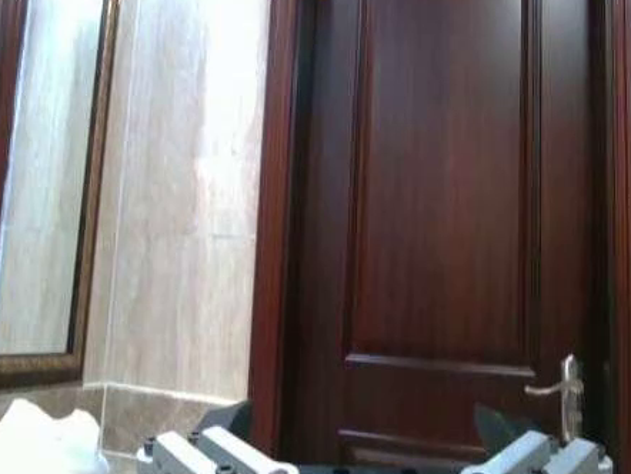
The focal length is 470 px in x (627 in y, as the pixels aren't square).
Query: Tell me how far into the scene the surface at (204, 284) sits, measured from the camera. Answer in metres. Use a full sentence.
Result: The estimated depth of the surface at (204, 284) from the camera is 1.121 m.
Query: Which has the lower depth value, the surface at (291, 441) or the surface at (54, 444)? Use a full sentence.
Result: Of the surface at (291, 441) and the surface at (54, 444), the one in front from the camera's view is the surface at (54, 444).
Query: What's the depth of the surface at (493, 160) in this frame in metres? Use a full sentence.
Result: The range from the camera to the surface at (493, 160) is 1.070 m.
Query: Roughly how far is the surface at (204, 284) from the surface at (271, 77) in the actual scene in metres? Use a full sentence.
Result: The actual distance between the surface at (204, 284) and the surface at (271, 77) is close to 0.400 m.
